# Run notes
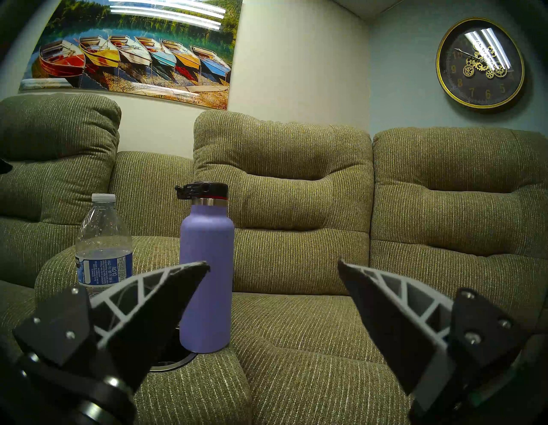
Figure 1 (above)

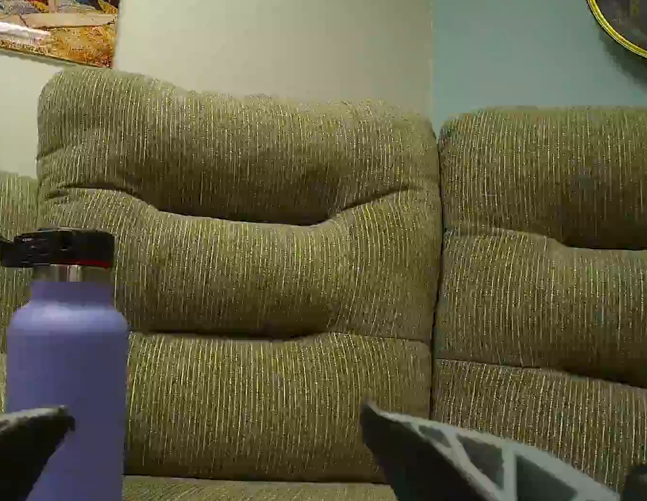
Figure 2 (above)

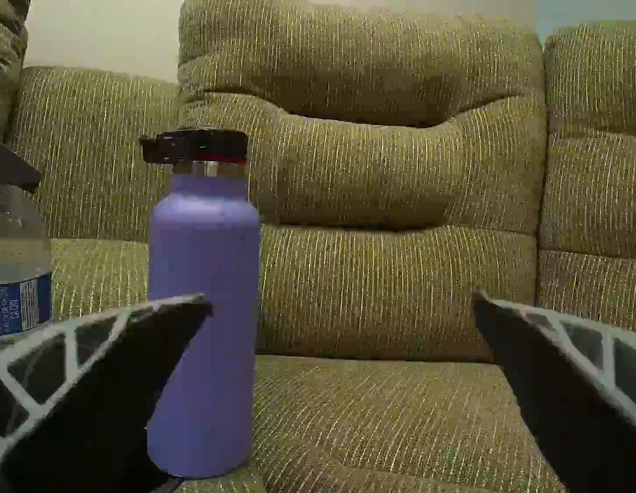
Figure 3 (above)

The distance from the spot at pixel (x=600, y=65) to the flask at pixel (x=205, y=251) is 77.9 centimeters.
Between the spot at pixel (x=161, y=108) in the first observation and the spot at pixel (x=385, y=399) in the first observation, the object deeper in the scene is the spot at pixel (x=161, y=108) in the first observation.
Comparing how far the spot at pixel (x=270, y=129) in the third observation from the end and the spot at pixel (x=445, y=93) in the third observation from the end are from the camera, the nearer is the spot at pixel (x=270, y=129) in the third observation from the end.
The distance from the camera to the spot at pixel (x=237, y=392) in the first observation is 20.4 centimeters.
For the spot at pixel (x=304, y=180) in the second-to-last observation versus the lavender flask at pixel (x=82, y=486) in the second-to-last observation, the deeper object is the spot at pixel (x=304, y=180) in the second-to-last observation.
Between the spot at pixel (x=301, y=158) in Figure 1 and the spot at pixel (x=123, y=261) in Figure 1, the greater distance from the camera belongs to the spot at pixel (x=301, y=158) in Figure 1.
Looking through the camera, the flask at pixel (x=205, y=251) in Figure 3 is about 25.9 centimeters away.
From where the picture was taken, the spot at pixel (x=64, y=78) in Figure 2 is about 74.6 centimeters away.
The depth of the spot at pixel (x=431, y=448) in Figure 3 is 41.9 centimeters.
